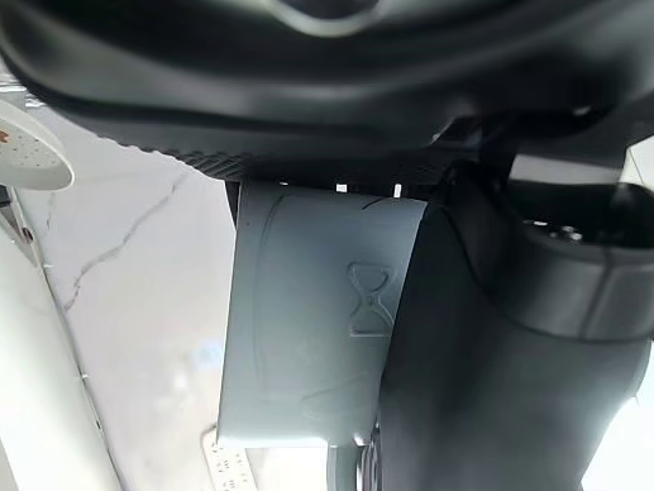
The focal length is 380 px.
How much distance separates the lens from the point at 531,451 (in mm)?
61

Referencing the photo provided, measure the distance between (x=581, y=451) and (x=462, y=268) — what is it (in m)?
0.035

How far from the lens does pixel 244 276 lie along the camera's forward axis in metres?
0.096

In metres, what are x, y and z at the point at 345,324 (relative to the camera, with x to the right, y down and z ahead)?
(0.005, 0.020, 0.097)

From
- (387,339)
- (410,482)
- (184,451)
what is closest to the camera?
(410,482)

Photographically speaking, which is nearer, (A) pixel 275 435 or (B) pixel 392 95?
(B) pixel 392 95

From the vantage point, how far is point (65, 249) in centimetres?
69.1

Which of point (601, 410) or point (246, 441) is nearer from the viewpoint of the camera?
point (601, 410)

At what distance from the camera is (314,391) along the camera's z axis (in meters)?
0.097

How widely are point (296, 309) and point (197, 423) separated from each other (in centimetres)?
73.0

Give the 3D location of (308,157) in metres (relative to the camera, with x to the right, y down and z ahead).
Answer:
(-0.004, -0.017, 0.072)

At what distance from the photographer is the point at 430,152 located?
6.8cm

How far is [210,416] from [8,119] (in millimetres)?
558

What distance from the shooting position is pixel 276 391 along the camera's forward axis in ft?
0.314

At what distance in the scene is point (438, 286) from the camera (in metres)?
0.067

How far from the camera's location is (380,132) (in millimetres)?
60

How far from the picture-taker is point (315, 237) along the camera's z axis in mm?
99

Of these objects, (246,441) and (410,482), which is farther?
(246,441)

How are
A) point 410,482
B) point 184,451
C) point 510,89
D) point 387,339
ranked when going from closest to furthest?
point 510,89 < point 410,482 < point 387,339 < point 184,451

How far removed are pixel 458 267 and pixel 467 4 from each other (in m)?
0.037

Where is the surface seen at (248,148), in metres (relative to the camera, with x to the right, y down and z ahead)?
(-0.014, -0.017, 0.069)

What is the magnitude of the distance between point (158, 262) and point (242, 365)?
72.3cm
